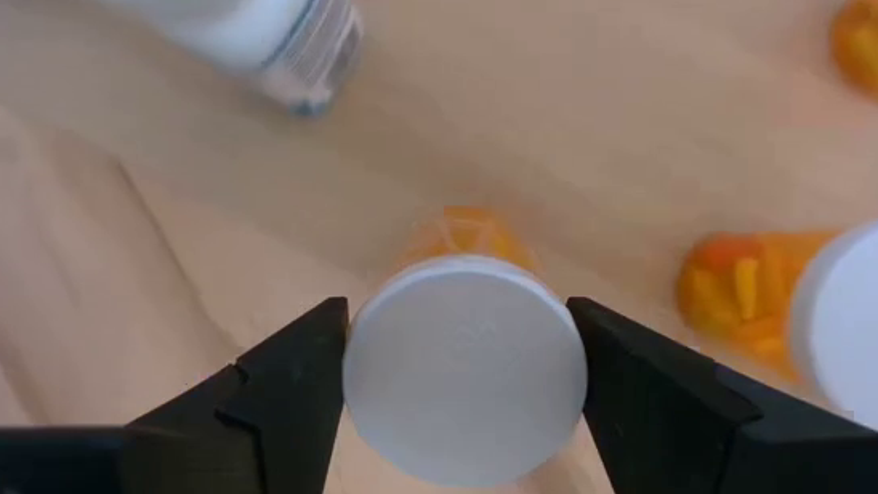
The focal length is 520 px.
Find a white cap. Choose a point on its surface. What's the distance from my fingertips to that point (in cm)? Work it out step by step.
Where the fingertips would meet: at (464, 315), depth ≈ 10.9 cm
White cap: at (467, 353), depth ≈ 9.1 cm
Ahead = object depth − fingertip depth = 9.1 − 10.9 = -1.8 cm
Right of the fingertips ≈ -0.1 cm
Down from the fingertips ≈ 0.4 cm
Straight-line distance = √(ahead² + right² + down²) = √((-1.8)² + (-0.1)² + 0.4²) = 1.8 cm
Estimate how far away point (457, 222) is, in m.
0.156
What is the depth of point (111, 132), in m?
0.175
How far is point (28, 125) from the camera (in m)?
0.332
